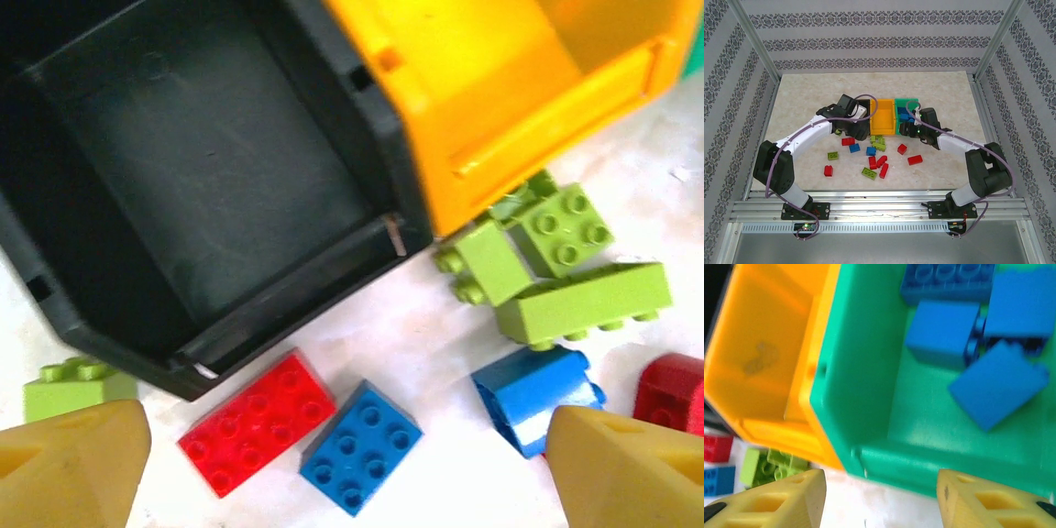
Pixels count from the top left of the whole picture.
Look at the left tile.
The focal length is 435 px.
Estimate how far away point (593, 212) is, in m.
0.189
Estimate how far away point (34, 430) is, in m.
0.075
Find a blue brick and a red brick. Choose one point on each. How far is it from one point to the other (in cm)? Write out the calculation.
Blue brick: pixel (361, 445), depth ≈ 18.6 cm
Red brick: pixel (257, 424), depth ≈ 18.5 cm
Difference across the image ≈ 4.6 cm
Depth difference = 18.6 - 18.5 = 0.1 cm
Total distance = sqrt(difference across the image^2 + depth difference^2) = sqrt(4.6^2 + 0.1^2) = 4.6 cm
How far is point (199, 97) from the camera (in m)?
0.202
